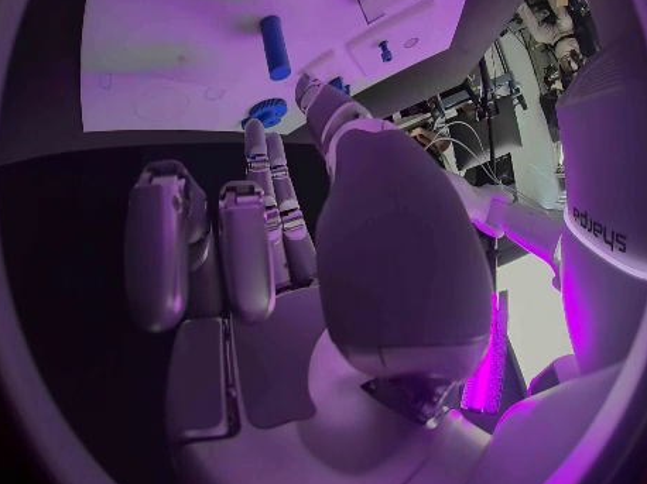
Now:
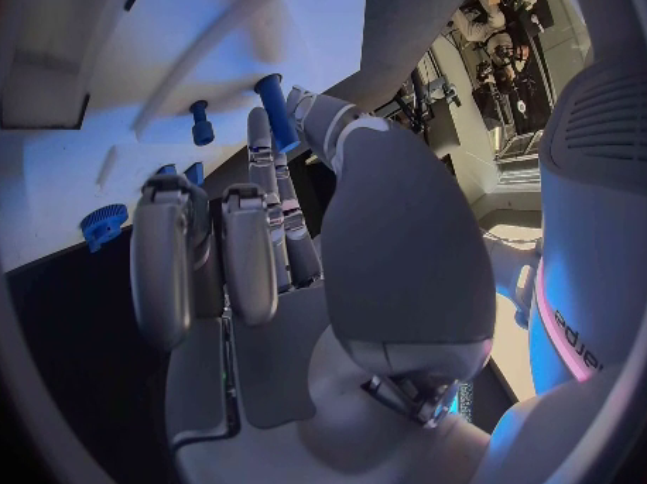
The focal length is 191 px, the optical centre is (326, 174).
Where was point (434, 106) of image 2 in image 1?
[499, 102]
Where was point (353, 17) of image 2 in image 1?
[454, 17]
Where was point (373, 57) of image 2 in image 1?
[457, 41]
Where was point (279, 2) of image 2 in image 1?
[432, 7]
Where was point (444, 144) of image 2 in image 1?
[506, 142]
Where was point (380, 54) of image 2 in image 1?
[462, 40]
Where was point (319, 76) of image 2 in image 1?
[428, 47]
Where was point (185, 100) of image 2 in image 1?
[382, 38]
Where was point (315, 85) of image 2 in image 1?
[425, 52]
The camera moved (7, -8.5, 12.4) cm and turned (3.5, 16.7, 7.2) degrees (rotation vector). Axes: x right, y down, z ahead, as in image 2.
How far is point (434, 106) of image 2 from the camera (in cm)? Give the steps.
Same point in image 1: (499, 102)
Lens distortion: too large to triangulate
Depth by eye ≈ 127.0 cm
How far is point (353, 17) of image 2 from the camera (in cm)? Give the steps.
Same point in image 1: (454, 17)
Lens distortion: too large to triangulate
Depth by eye ≈ 11.7 cm
